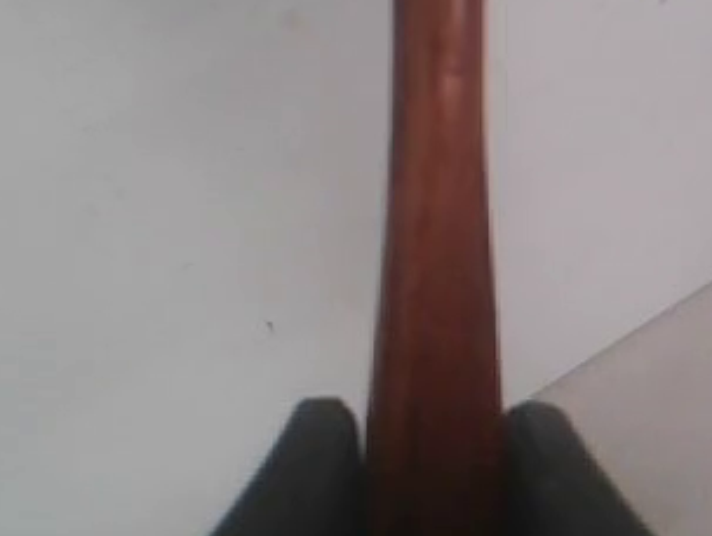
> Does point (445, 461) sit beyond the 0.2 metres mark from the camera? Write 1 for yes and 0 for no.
0
